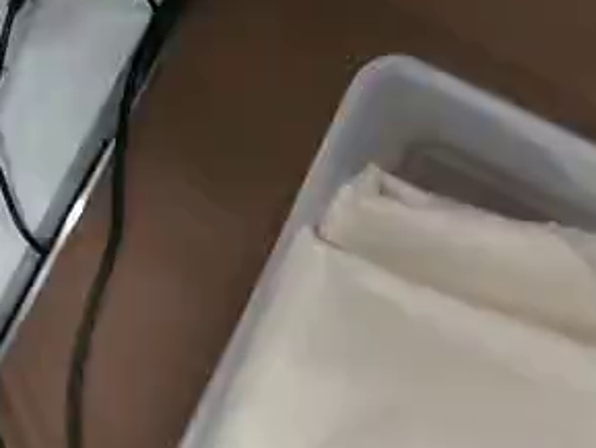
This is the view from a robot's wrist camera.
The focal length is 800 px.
Q1. Work out how far the point at (x=293, y=444) is from the camera's viewpoint.
A1. 270 millimetres

Q2. Where along the depth axis is the point at (x=130, y=279), counting from the camera?
A2. 386 millimetres

Q3. Checking: how far is the point at (x=120, y=432) from my camera right now?
A3. 385 millimetres

Q4. whats closer to the camera the point at (x=262, y=300) or the point at (x=178, y=345)
A4. The point at (x=262, y=300)

Q5. Checking: how far is the point at (x=17, y=38) from my camera right now?
A5. 405 millimetres

Q6. Estimate how far from the lens the point at (x=337, y=246) is.
A6. 258 millimetres

